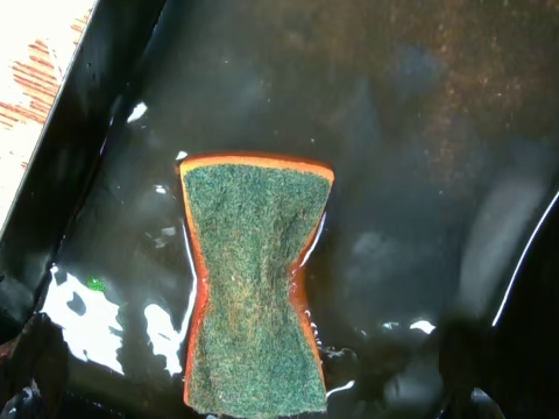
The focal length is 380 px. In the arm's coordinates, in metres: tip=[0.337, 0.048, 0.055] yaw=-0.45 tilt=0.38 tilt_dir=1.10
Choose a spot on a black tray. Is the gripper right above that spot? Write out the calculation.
Black tray: pixel (447, 97)
Going straight down, the gripper lands at: (251, 278)
Gap right in the picture ≈ 0.079 m
Gap up in the picture ≈ 0.075 m
Picture right, in the arm's axes = (cos(yaw), sin(yaw)) = (cos(-0.45), sin(-0.45)) = (0.900, -0.435)
Picture up, in the arm's axes = (-sin(yaw), cos(yaw)) = (0.435, 0.900)
Move = gap right × picture right + gap up × picture up = 0.079 × (0.900, -0.435) + 0.075 × (0.435, 0.900) = (0.104, 0.033) m
New position = tip + move = (0.337, 0.048) + (0.104, 0.033) = (0.441, 0.081) m
Distance to move = √(0.104² + 0.033²) = 0.109 m
Lined up (within 0.02 m)? 0.109 ≥ 0.02, so no
